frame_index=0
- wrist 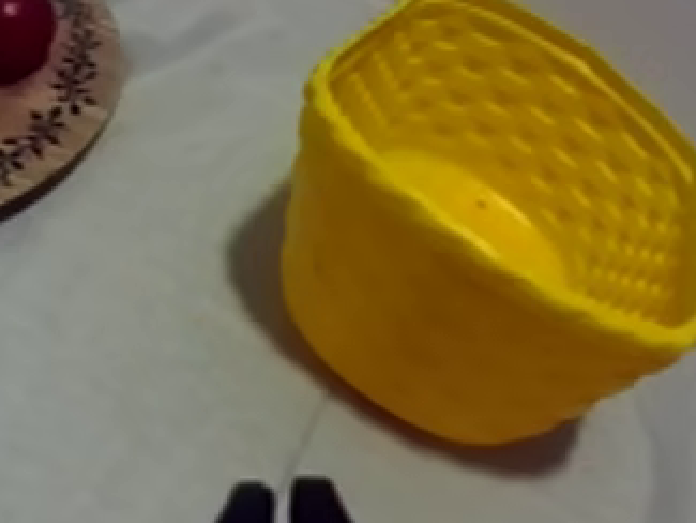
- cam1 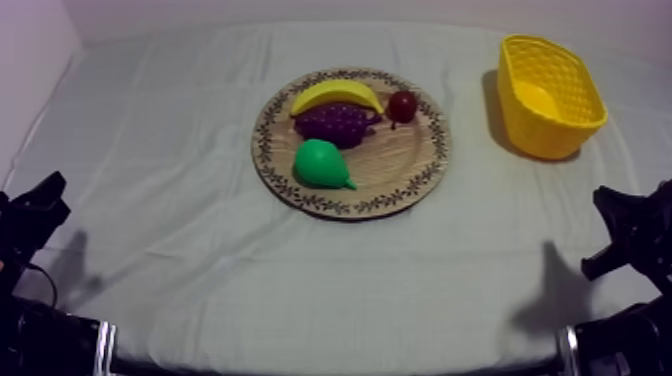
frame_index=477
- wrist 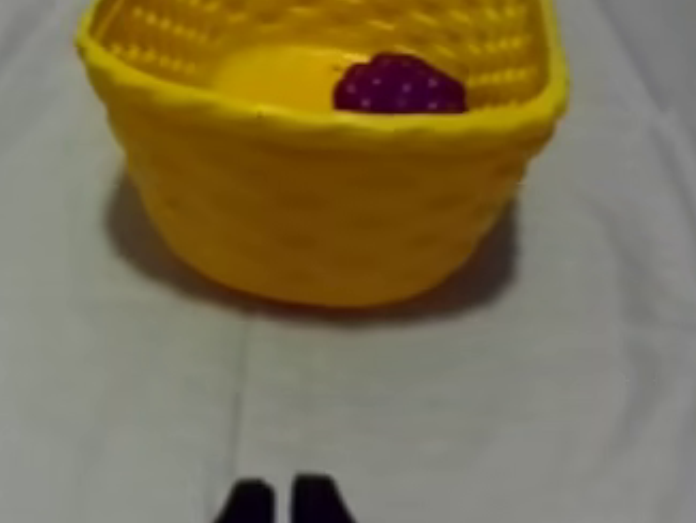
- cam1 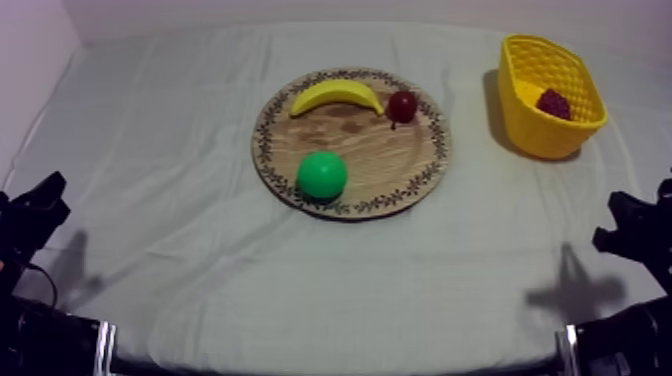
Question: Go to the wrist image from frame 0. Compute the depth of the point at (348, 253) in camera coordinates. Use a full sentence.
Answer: The camera's distance to the point at (348, 253) comes out to 30 centimetres.

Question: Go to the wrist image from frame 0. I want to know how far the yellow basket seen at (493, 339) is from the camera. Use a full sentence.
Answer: The range from the camera to the yellow basket seen at (493, 339) is 28 centimetres.

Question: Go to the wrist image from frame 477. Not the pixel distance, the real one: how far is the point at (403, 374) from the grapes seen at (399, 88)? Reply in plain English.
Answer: Straight-line distance, the point at (403, 374) to the grapes seen at (399, 88): 12 centimetres.

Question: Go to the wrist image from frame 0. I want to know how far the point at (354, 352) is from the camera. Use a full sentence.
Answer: The point at (354, 352) appears at a camera distance of 32 centimetres.

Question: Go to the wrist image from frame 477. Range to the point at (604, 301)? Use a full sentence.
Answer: The depth at the point at (604, 301) is 35 centimetres.

